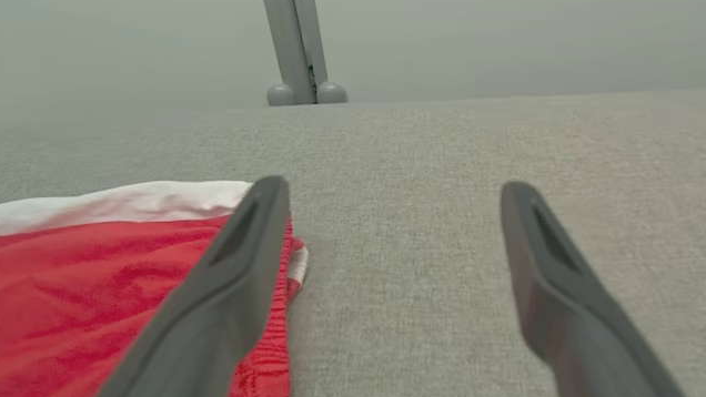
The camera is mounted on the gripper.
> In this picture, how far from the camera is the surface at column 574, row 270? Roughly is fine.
0.08 meters
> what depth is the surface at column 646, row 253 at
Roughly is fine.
0.24 meters
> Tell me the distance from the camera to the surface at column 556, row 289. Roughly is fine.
0.08 meters
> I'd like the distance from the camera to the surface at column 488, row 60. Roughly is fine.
0.66 meters
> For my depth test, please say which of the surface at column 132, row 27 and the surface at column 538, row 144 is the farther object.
The surface at column 132, row 27
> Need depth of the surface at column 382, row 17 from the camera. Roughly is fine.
0.65 meters
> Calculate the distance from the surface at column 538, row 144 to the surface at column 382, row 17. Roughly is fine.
0.38 meters
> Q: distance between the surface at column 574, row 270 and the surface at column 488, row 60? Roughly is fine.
0.62 meters
